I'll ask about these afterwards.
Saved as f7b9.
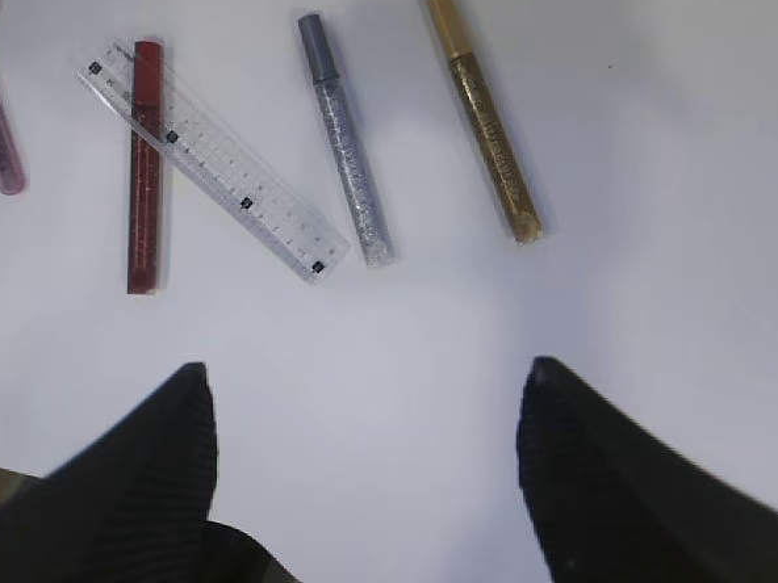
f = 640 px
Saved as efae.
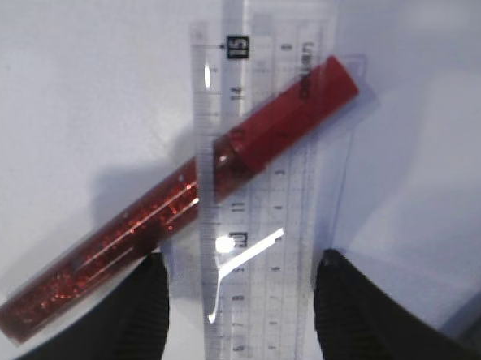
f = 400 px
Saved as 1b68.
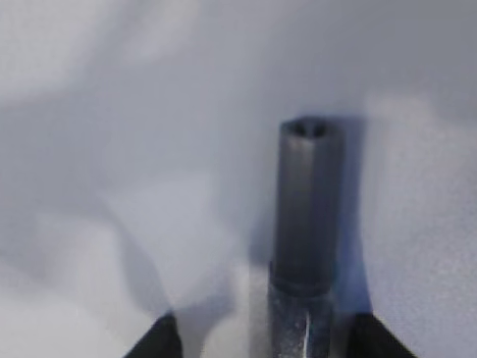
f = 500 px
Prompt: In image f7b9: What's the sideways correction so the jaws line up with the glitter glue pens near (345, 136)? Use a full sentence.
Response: The off-center distance of the glitter glue pens near (345, 136) from the gripper centerline is 5 mm to the left.

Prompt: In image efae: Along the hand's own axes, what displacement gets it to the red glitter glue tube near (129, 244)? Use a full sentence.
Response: The TCP reaches the red glitter glue tube near (129, 244) after a tool-frame translation of 31 mm to the left, 9 mm up and 3 mm back.

